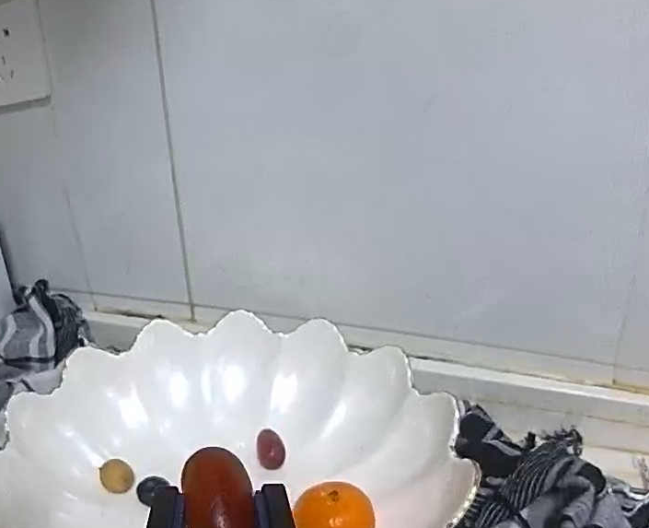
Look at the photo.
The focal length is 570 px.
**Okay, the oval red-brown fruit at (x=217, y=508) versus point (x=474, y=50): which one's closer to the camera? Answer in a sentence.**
The oval red-brown fruit at (x=217, y=508) is closer to the camera.

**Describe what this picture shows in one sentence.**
A gripper's dark jaws are at a smooth red-brown oval item in a white scalloped bowl that also holds an orange fruit and several smaller round fruits, in front of a pale tiled wall.

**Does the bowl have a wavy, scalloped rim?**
Yes, it does.

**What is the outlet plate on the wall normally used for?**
Plugging in electrical devices.

